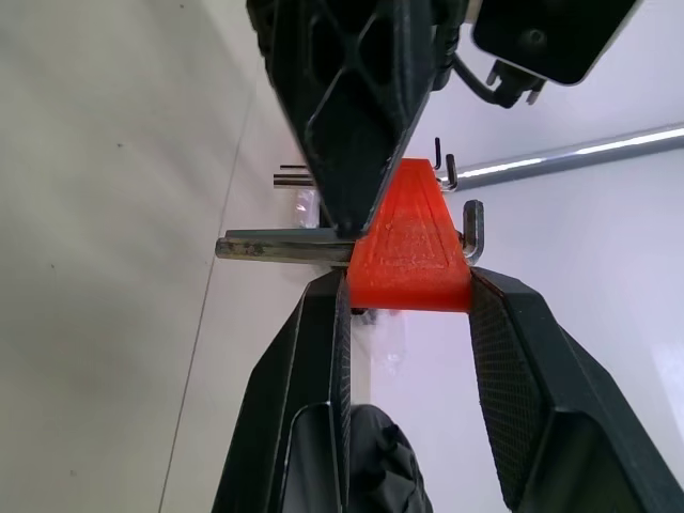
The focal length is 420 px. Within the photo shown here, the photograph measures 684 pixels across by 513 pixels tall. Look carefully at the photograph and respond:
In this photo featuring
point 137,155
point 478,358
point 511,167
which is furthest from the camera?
point 511,167

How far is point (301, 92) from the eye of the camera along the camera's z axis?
0.216 feet

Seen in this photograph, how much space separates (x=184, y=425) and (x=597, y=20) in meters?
0.252

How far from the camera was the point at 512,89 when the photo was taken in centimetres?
15.6

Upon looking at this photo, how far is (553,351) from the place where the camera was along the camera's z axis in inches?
2.53

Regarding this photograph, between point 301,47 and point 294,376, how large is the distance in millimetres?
50

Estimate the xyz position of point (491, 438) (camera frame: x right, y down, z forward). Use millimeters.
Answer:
(28, 34, 77)

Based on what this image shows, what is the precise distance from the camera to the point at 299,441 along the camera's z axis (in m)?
0.060

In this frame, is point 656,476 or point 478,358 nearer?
point 656,476

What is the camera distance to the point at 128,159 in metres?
0.211

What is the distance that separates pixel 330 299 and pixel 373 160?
2.6 cm

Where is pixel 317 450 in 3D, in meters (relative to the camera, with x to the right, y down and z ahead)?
(-0.003, 0.029, 0.062)

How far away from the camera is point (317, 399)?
0.061 meters

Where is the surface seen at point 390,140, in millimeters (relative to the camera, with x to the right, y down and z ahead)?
(9, -18, 67)

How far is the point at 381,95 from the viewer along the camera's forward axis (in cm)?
6.4

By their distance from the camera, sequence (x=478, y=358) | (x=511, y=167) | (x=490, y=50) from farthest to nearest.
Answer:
1. (x=511, y=167)
2. (x=490, y=50)
3. (x=478, y=358)

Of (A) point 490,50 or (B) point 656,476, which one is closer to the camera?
(B) point 656,476

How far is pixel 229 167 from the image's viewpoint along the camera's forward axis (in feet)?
1.041

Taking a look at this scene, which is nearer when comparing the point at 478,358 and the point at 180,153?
the point at 478,358

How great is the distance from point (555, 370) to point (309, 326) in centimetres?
3.9

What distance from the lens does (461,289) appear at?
0.090 m

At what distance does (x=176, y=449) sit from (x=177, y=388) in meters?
0.031
